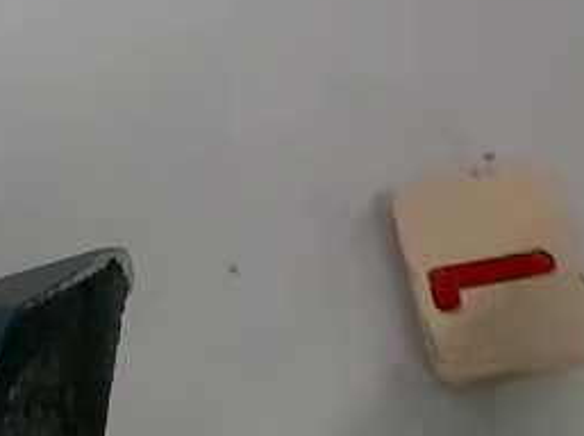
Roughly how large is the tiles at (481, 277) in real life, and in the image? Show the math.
Actual span: about 2.9 cm
Edge pixels: (414, 294), (580, 253)
Span in the image = sqrt((580 - 414)^2 + (294 - 253)^2) = 171 px
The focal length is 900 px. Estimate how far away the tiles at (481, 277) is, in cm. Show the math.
Depth = focal length * actual span / span in the image = 900 * 2.9 / 171 = 15.3 cm
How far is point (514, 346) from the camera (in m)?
0.139
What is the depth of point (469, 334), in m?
0.140
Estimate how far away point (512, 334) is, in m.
0.140
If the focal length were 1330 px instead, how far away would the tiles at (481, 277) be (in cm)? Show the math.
Depth = focal length * actual span / span in the image = 1330 * 2.9 / 171 = 22.6 cm
